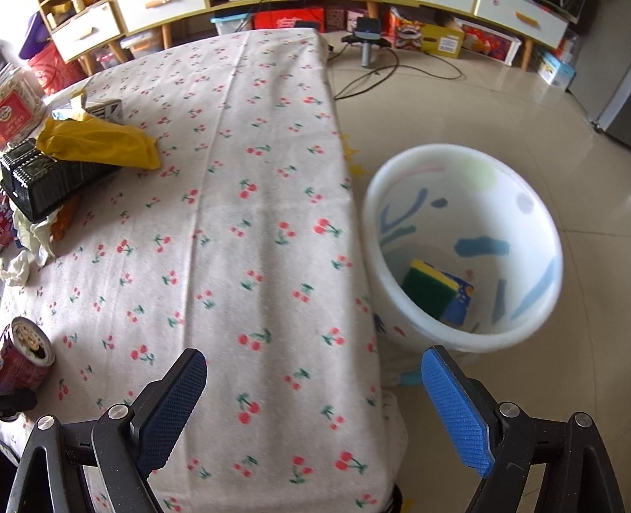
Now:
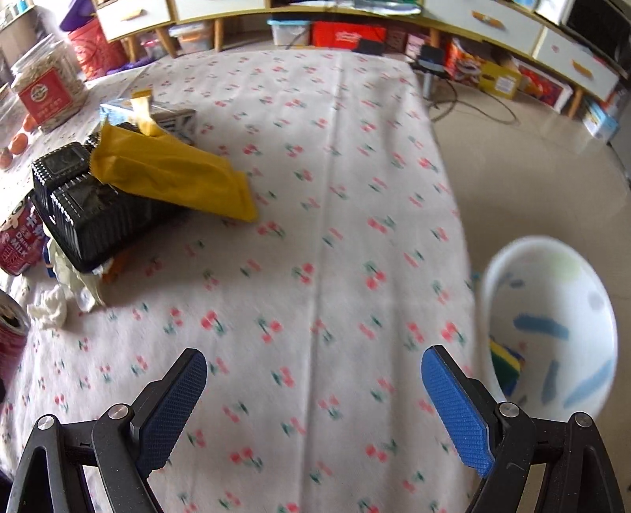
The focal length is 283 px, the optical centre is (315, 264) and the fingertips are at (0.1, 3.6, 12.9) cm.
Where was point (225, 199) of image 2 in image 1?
[134, 154]
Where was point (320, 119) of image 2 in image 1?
[219, 85]
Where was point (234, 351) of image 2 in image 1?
[136, 265]
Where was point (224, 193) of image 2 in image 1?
[134, 150]
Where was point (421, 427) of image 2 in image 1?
[297, 316]
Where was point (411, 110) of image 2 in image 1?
[306, 64]
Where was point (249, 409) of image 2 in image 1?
[145, 309]
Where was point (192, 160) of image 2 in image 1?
[108, 131]
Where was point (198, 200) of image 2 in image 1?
[113, 157]
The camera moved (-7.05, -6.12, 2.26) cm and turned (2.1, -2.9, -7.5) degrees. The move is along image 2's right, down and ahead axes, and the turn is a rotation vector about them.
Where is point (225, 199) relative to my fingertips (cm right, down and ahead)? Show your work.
In image 1: (134, 154)
Lens distortion: too large to triangulate
Depth ≈ 17.7 cm
Right of the camera ≈ -6.0 cm
Down from the camera ≈ -4.3 cm
Offset = (right, down, depth) - fingertips = (-6.0, -4.3, 17.7) - (0.1, 3.6, 12.9) = (-6.1, -7.9, 4.8) cm
Would the fingertips close on that exact spot? no
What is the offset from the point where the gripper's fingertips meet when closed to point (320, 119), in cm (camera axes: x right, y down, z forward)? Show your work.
In image 1: (219, 85)
Lens distortion: too large to triangulate
Depth ≈ 24.1 cm
Right of the camera ≈ 0.4 cm
Down from the camera ≈ -13.7 cm
Offset = (right, down, depth) - fingertips = (0.4, -13.7, 24.1) - (0.1, 3.6, 12.9) = (0.3, -17.3, 11.2) cm
Would the fingertips close on that exact spot? no
